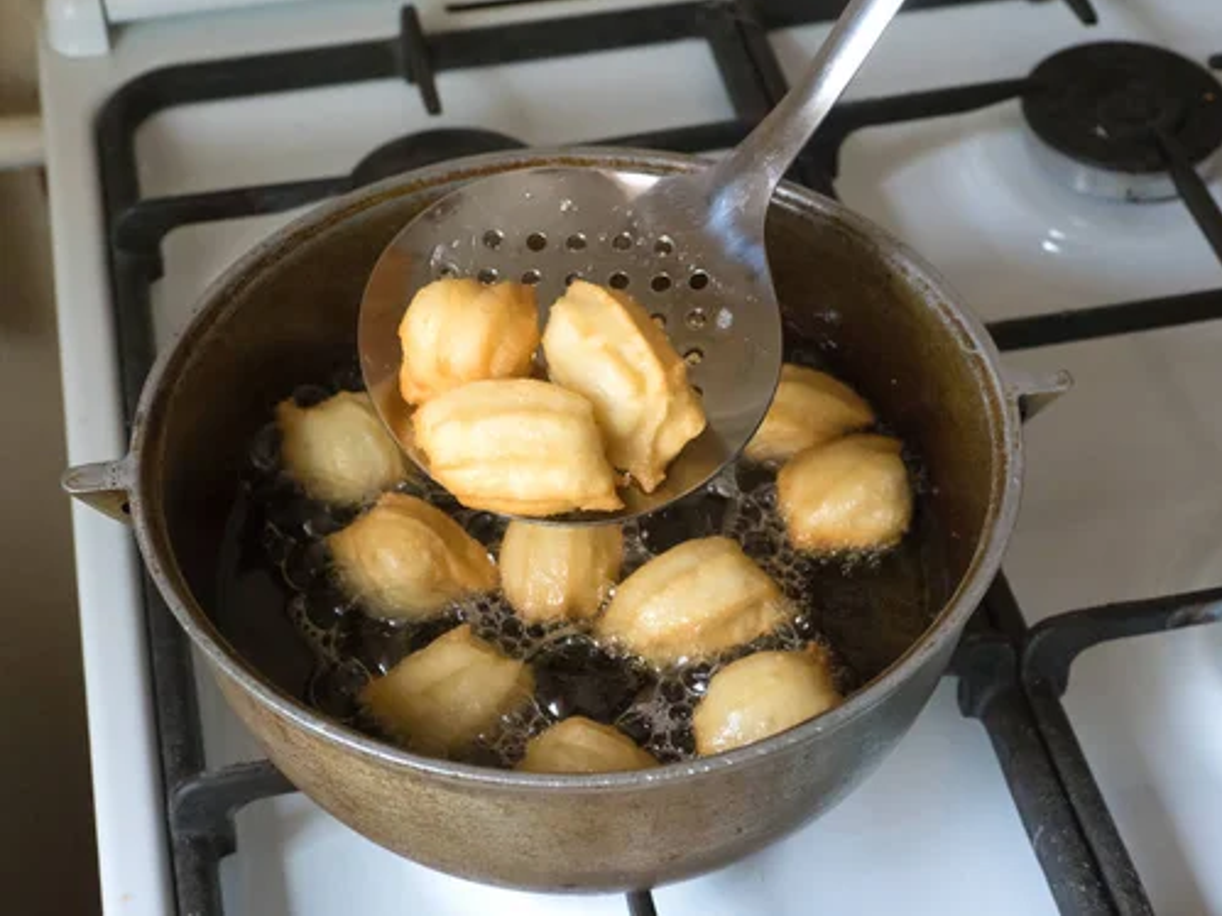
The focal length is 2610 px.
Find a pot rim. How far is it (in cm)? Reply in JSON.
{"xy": [522, 780], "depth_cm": 60.4}
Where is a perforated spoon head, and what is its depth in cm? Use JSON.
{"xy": [608, 253], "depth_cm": 74.6}
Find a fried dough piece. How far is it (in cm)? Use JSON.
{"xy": [625, 378], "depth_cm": 69.9}
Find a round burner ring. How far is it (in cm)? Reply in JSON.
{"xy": [1127, 113], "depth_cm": 88.1}
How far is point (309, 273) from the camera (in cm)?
74.0
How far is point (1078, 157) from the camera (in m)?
0.867
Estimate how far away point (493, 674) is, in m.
0.694
